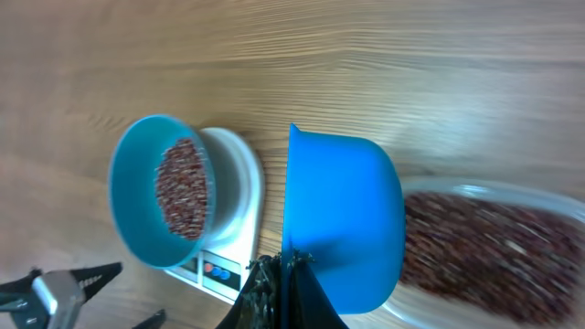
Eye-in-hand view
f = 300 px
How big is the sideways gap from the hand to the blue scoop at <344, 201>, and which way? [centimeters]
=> Right by 1.8 cm.
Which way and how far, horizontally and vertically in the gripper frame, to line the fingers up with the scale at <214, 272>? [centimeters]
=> Left by 10.2 cm, then down by 22.3 cm.
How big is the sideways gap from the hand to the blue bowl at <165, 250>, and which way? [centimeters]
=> Left by 15.0 cm.
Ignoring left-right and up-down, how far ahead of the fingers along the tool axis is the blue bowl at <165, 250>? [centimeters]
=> About 20.5 cm.
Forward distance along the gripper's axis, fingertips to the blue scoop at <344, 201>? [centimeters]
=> About 1.1 cm.
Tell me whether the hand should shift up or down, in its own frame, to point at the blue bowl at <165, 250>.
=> Down.
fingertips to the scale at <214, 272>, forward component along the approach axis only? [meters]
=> About 0.224 m.
